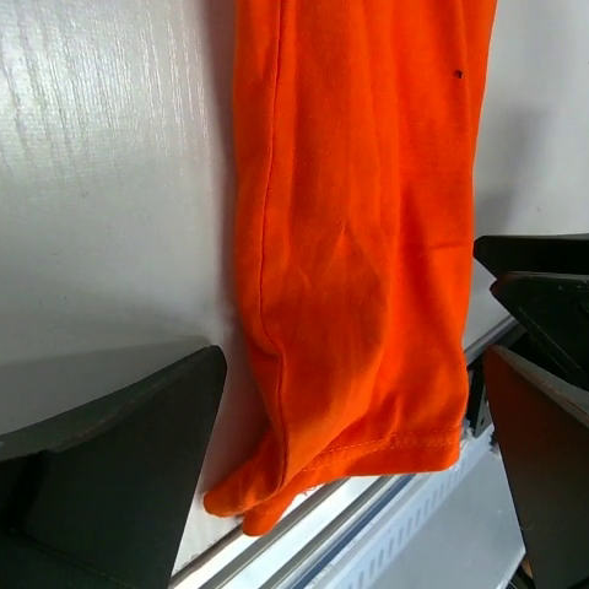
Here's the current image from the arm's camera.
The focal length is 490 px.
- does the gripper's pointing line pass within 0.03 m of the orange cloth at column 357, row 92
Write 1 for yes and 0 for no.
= 0
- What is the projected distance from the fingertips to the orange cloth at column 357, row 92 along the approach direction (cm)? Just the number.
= 4.9
